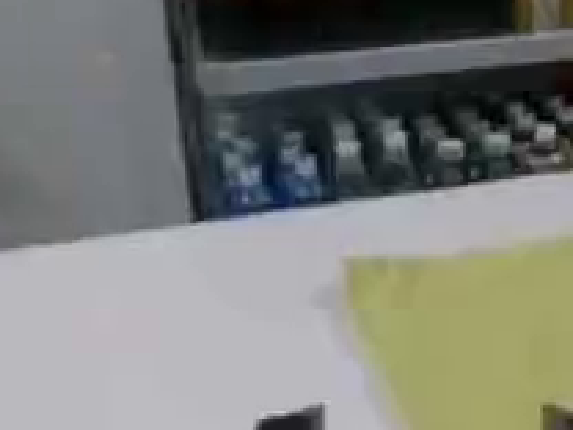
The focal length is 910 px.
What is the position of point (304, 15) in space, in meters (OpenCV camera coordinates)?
(0.028, -0.273, 1.245)

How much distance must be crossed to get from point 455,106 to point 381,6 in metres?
0.271

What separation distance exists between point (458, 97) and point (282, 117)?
29.8 cm

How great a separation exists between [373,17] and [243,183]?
0.293m

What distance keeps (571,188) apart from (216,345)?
241 millimetres

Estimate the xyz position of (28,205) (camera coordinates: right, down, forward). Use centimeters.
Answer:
(-50.1, -1.9, 185.6)

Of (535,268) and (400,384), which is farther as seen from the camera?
(535,268)

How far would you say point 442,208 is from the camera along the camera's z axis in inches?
19.97

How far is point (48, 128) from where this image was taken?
5.909ft

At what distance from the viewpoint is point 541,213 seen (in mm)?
485

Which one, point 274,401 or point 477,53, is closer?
point 274,401

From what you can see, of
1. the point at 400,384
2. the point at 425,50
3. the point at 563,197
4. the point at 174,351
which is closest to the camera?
the point at 400,384

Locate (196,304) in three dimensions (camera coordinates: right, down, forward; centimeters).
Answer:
(-4.0, 4.2, 42.9)

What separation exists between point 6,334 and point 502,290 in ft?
0.733

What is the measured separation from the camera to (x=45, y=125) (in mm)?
1798

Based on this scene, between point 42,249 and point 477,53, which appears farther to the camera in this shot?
point 477,53

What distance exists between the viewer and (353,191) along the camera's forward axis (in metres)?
1.291

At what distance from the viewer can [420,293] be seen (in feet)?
1.345

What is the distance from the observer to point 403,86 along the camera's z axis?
1.479 m

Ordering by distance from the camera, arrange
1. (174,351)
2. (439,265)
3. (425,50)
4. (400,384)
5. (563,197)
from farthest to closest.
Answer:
1. (425,50)
2. (563,197)
3. (439,265)
4. (174,351)
5. (400,384)

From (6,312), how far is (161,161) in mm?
1410

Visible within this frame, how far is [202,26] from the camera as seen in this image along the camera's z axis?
4.164 feet

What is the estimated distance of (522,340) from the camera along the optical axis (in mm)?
364
